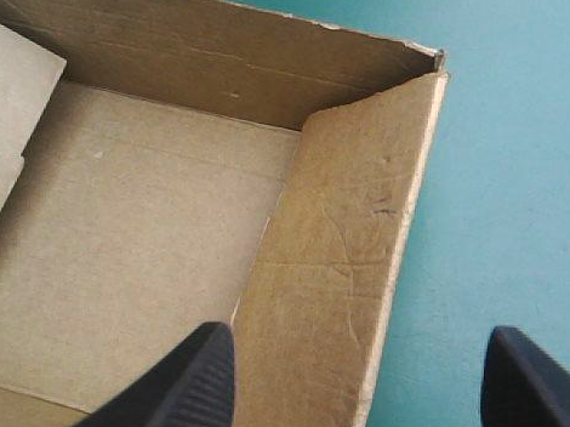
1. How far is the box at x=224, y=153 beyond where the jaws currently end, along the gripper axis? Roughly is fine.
8 in.
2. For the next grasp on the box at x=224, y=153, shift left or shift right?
Left.
